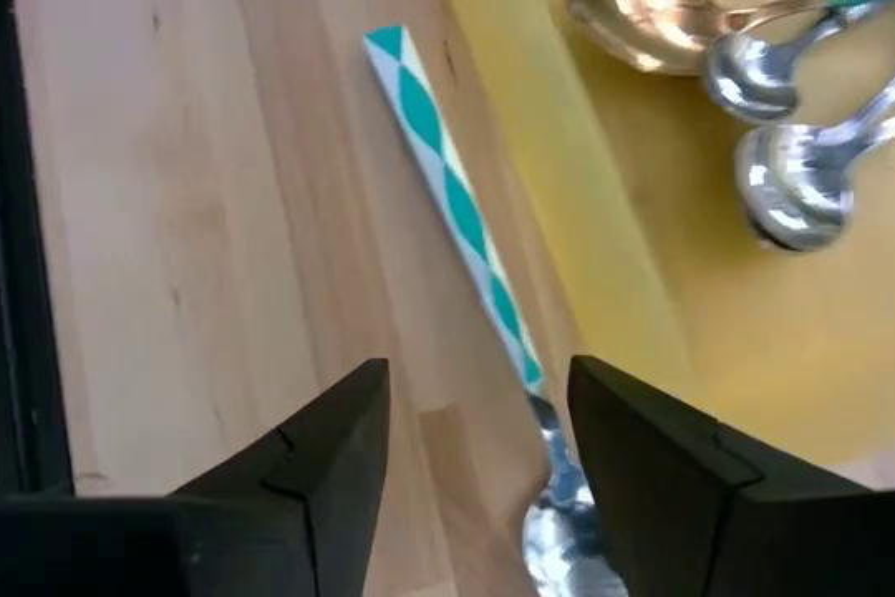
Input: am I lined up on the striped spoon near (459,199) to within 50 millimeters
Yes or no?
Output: yes
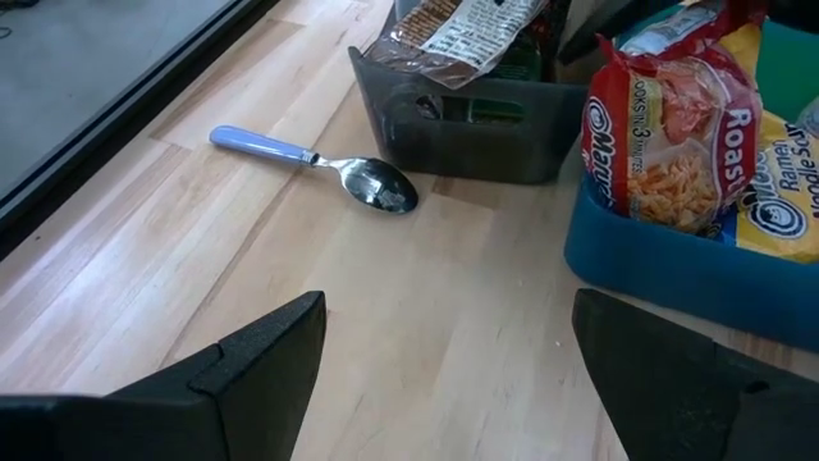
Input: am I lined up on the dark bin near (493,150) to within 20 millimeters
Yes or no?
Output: no
